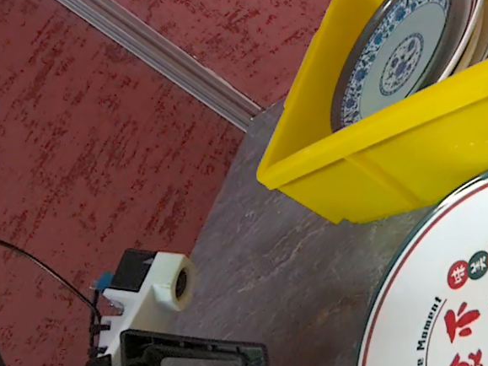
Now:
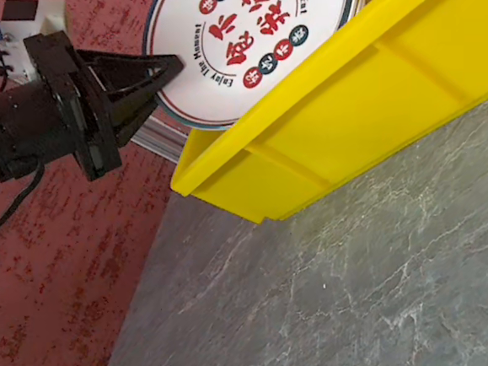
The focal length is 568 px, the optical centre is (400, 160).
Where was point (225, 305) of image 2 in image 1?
[291, 298]
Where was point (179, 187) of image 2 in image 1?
[263, 179]
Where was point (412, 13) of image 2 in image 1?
out of view
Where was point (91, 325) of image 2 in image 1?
hidden
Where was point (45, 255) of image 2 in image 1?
[109, 204]
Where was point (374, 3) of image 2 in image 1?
out of view
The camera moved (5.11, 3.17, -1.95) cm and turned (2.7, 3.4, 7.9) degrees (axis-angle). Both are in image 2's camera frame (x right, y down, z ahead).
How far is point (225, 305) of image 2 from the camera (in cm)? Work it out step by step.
Match in image 1: (291, 298)
Lens distortion: small, but non-square pixels can throw off triangulation
Estimated depth ≈ 53.2 cm
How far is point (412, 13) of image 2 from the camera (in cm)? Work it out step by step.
Match in image 1: out of view, so can't triangulate
Estimated depth ≈ 29.6 cm
